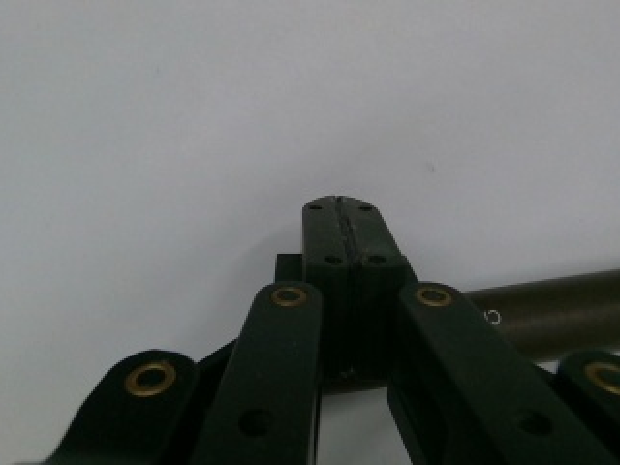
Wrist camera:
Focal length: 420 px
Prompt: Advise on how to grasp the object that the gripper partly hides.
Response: Open the fingers and close them across its narrow width, gripping gently so that it doesn't roll.

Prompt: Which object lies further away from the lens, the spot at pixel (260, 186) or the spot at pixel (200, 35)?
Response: spot at pixel (200, 35)

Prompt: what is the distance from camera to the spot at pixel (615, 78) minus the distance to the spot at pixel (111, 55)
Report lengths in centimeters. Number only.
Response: -2.8

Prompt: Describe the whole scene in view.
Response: A black jointed gripper with brass-coloured rings at its pivots reaches in from the bottom, its fingers together. Behind it, a dark, rod-like object with some pale lettering extends to the right edge. The background is a plain, pale grey surface.

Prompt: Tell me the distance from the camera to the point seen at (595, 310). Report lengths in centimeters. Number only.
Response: 8.8

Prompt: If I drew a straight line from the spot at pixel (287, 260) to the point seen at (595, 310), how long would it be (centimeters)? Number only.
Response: 6.6

